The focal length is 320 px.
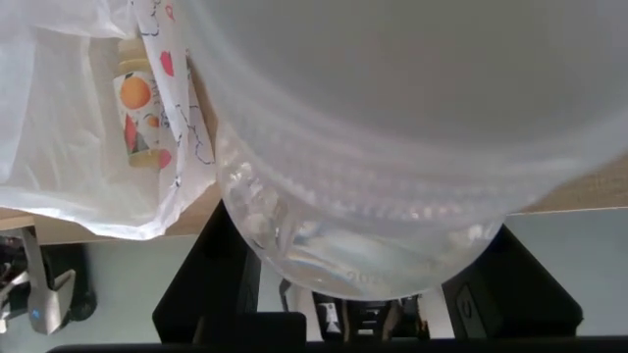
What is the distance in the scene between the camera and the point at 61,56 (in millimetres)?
363

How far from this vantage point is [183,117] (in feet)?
1.151

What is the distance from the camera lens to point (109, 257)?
170.4cm

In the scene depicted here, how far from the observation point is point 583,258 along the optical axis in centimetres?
89.5

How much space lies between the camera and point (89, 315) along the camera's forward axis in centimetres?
173.6

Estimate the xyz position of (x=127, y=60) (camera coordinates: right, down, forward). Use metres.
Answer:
(-0.258, -0.164, 0.443)

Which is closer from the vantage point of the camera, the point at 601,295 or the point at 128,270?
the point at 601,295

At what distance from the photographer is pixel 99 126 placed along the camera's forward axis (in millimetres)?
418

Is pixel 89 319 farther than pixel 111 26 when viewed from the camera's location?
Yes

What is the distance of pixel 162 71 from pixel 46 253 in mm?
1783

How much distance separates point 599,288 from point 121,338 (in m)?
2.021

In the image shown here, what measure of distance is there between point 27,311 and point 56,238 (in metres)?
1.489

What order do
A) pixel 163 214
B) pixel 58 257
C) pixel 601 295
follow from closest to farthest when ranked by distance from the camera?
pixel 163 214
pixel 601 295
pixel 58 257

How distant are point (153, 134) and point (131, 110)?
47 mm

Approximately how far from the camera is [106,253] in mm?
1712

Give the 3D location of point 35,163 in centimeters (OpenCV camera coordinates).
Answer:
(-29.7, -1.6, 34.2)

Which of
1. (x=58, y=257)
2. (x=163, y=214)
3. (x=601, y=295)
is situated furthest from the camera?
(x=58, y=257)

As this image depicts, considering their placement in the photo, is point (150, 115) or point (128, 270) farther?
point (128, 270)

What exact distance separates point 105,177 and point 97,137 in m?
0.053

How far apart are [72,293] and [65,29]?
1.787 metres

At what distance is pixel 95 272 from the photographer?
174.7 centimetres

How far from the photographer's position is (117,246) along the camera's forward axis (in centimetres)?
166.1

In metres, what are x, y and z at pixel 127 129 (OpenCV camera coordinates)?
(-0.255, -0.066, 0.438)
